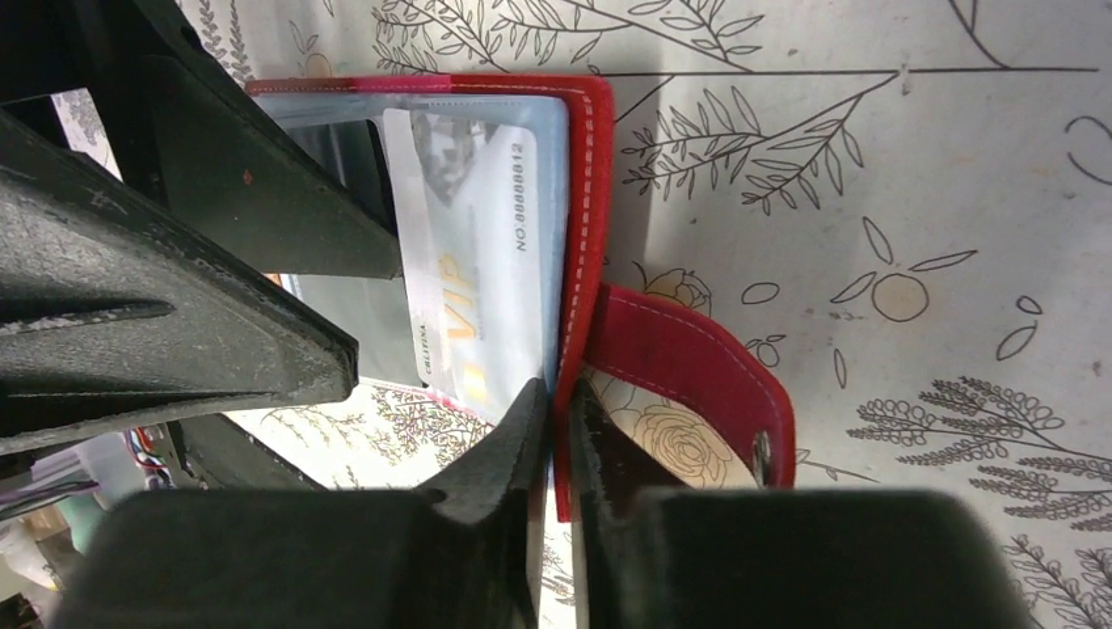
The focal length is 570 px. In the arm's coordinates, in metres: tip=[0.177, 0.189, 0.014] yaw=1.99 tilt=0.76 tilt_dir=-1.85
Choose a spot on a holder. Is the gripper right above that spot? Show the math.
Holder: at (592, 197)
Spot straight below the gripper: (580, 375)
Error right in the picture ≈ 0.011 m
Error up in the picture ≈ 0.052 m
Picture right, in the arm's axes = (cos(yaw), sin(yaw)) = (cos(1.99), sin(1.99)) = (-0.407, 0.913)
Picture up, in the arm's axes = (-sin(yaw), cos(yaw)) = (-0.913, -0.407)
Move = error right × picture right + error up × picture up = 0.011 × (-0.407, 0.913) + 0.052 × (-0.913, -0.407) = (-0.052, -0.011) m
Target = tip + move = (0.177, 0.189) + (-0.052, -0.011) = (0.125, 0.178) m
Length of the move = √((-0.052)² + (-0.011)²) = 0.053 m
Lined up (within 0.02 m)? 0.053 ≥ 0.02, so no
